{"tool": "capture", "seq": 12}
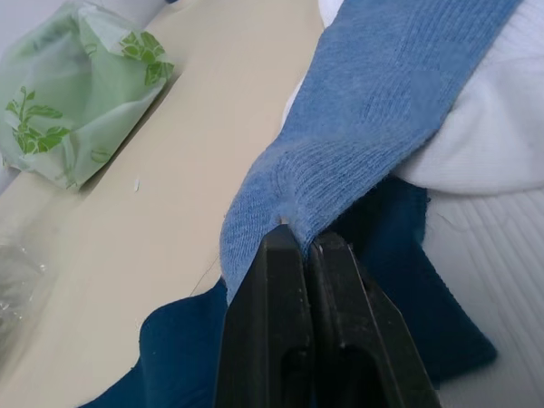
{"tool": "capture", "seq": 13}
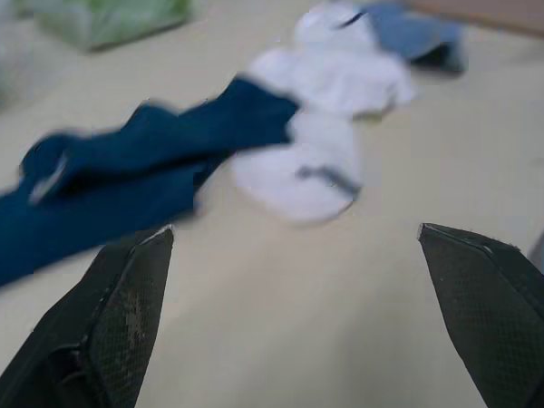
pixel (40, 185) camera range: 197 millimetres
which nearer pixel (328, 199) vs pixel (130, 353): pixel (130, 353)
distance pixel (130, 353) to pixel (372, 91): 263 millimetres
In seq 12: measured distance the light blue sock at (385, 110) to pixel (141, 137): 224 millimetres
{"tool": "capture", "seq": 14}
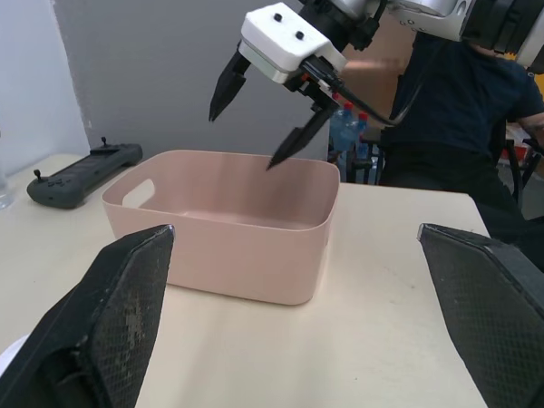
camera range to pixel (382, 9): 273 millimetres
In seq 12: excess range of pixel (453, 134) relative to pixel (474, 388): 35 millimetres
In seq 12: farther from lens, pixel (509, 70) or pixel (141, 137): pixel (141, 137)
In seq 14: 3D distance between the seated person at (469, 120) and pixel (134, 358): 1114 millimetres
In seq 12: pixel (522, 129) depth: 108 millimetres
